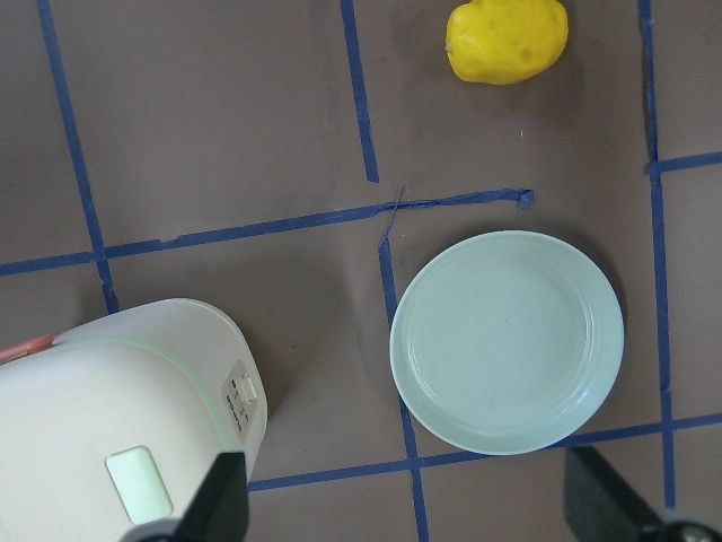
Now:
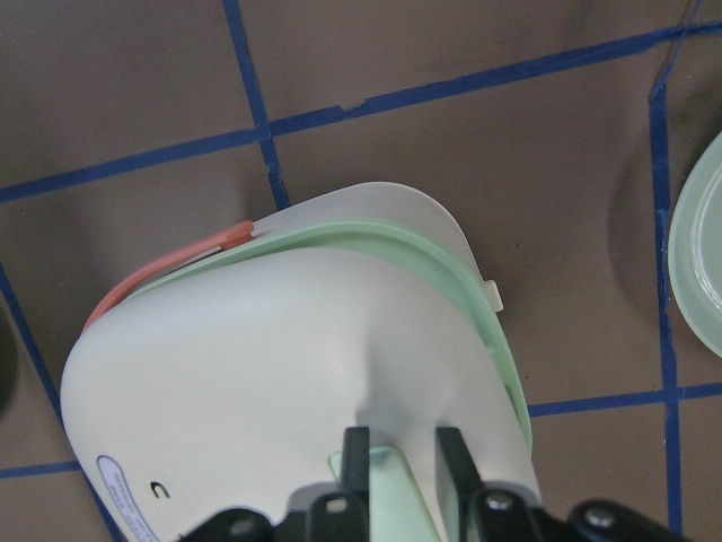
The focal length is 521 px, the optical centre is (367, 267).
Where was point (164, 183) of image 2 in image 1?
[16, 289]
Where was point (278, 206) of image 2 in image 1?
[107, 311]
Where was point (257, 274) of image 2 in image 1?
[37, 377]
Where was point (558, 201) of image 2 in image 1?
[321, 315]
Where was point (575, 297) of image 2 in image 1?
[338, 387]
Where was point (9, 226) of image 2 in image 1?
out of view
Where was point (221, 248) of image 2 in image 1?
[27, 353]
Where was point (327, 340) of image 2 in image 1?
[73, 422]
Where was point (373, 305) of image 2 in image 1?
[107, 399]
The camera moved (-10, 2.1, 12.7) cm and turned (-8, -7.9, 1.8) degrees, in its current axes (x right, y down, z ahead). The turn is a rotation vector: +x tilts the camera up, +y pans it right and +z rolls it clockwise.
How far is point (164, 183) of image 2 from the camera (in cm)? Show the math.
In image 1: (16, 289)
Lens distortion: small
With the camera's turn undone = (16, 289) rotated by (8, 7.9, -1.8) degrees = (111, 226)
Parallax in x = 111 − 164 = -53 px
Pixels from centre = 111 − 367 = -256 px
Depth = (focal length × move right − pixels from centre × move ahead) / parallax = (521 × (-10) − (-256) × 12.7) / (-53) = (-5210 − (-3251.2)) / (-53) = -1958.8 / (-53) = 37.0 cm
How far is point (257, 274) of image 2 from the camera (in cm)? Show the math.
In image 1: (37, 377)
Lens distortion: small
With the camera's turn undone = (37, 377) rotated by (8, 7.9, -1.8) degrees = (137, 306)
Parallax in x = 137 − 257 = -120 px
Pixels from centre = 137 − 367 = -230 px
Depth = (focal length × move right − pixels from centre × move ahead) / parallax = (521 × (-10) − (-230) × 12.7) / (-120) = (-5210 − (-2921)) / (-120) = -2289 / (-120) = 19.1 cm
